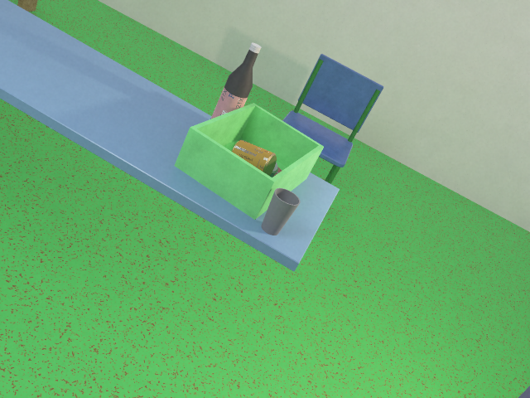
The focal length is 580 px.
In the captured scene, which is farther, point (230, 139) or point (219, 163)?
point (230, 139)

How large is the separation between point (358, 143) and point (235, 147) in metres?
3.572

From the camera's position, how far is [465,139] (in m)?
4.829

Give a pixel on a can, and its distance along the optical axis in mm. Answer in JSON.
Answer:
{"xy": [256, 156], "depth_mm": 1537}

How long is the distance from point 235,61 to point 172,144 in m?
3.625

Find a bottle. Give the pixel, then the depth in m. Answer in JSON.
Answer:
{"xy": [238, 84], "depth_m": 1.672}

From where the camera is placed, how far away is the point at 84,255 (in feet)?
8.033

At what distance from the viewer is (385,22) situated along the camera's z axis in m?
4.630

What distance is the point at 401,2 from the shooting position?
454.1cm

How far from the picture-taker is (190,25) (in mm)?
5058

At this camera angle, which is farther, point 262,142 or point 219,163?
point 262,142

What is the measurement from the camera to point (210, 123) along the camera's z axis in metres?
1.539

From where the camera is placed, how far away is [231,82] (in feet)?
5.506

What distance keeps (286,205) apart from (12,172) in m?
1.807

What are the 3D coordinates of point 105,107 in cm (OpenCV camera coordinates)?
(-44.8, -25.7, 162.5)

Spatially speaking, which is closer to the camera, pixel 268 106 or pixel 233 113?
pixel 233 113

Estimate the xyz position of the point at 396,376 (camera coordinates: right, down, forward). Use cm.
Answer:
(60.4, 81.7, 266.0)

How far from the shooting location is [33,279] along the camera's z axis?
2.222 m

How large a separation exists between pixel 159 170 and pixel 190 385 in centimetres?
100.2
